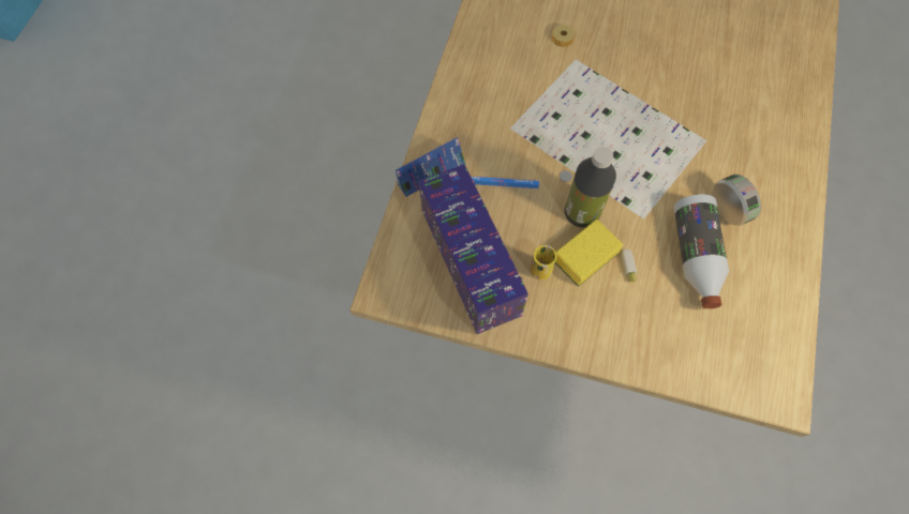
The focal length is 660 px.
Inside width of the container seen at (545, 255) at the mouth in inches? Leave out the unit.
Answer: 1.3
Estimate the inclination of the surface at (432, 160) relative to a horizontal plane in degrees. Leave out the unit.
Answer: 61
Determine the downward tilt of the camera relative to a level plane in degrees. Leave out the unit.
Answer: 67
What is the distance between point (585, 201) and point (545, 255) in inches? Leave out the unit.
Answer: 4.4
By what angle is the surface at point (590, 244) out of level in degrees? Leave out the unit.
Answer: 0
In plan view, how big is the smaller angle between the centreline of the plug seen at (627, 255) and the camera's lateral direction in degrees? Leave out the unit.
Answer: 83
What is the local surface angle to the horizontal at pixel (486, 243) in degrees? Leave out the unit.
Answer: 0
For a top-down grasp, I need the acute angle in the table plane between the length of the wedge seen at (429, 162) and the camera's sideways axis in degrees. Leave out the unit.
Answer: 32
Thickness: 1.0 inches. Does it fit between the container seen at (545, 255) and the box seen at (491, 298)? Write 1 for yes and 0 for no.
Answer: 1
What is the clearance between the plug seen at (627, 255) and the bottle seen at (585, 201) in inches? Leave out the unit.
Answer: 2.7
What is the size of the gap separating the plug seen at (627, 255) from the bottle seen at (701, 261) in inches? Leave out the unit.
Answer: 2.9
